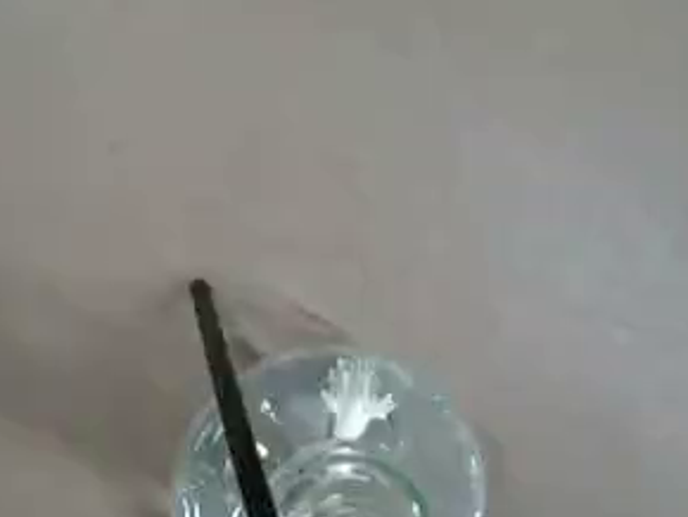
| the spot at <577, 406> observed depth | 27.9 centimeters. |
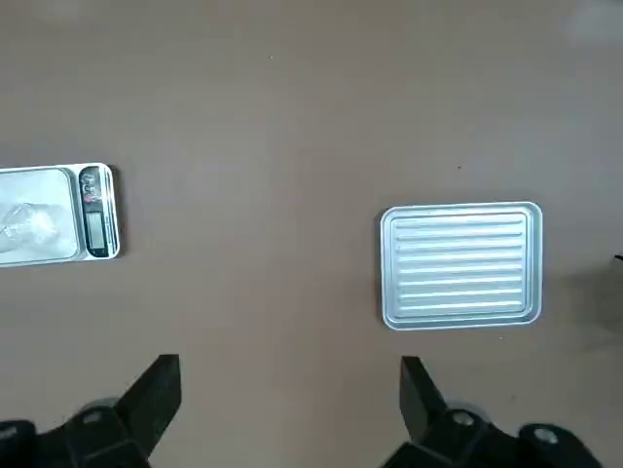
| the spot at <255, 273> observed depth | 60.5 centimeters. |
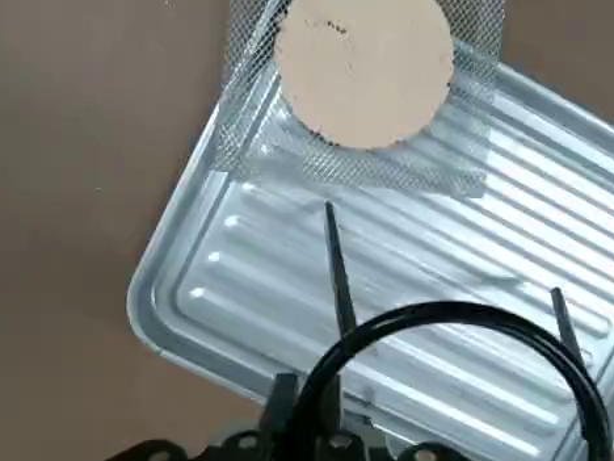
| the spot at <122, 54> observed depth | 24.8 centimeters. |
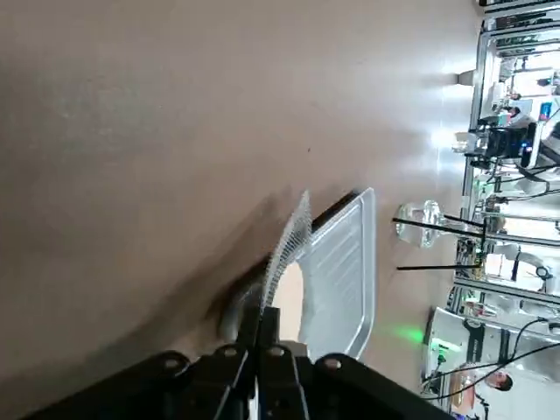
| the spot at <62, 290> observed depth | 12.0 centimeters. |
